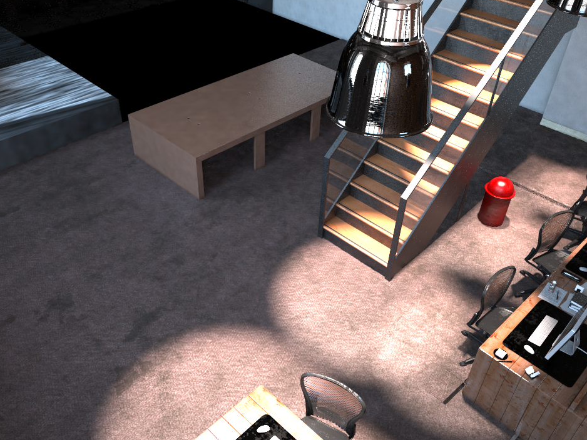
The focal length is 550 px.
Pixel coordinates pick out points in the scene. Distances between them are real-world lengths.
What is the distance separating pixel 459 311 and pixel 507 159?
12.3 feet

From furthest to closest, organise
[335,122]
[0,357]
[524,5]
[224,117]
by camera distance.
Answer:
[224,117] → [524,5] → [0,357] → [335,122]

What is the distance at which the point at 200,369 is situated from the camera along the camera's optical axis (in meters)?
5.81

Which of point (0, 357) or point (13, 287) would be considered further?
point (13, 287)

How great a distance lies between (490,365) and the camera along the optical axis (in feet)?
17.2

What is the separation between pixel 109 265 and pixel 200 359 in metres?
1.90

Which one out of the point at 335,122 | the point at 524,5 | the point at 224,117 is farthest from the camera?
the point at 224,117

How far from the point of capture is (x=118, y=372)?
5.75m

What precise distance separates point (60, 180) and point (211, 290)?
3.30 metres

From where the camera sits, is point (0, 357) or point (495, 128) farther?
point (495, 128)

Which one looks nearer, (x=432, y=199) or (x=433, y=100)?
(x=432, y=199)

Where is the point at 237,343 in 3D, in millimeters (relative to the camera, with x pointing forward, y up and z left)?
(6095, -1352, 613)

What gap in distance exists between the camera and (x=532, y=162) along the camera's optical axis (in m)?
9.20

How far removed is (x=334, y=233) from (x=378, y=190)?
816mm

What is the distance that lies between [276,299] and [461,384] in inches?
88.4

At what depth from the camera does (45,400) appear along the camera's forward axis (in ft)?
17.9

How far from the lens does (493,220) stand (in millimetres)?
7767

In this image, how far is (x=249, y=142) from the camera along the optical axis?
9.34m

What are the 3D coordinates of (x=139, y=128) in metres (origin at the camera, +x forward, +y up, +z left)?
(8.39, 1.39, 2.33)

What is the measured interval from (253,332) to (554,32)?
5.42m

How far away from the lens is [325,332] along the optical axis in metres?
6.25

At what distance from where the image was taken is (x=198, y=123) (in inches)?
328

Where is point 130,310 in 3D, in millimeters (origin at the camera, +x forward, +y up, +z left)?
(6389, -1043, 1869)
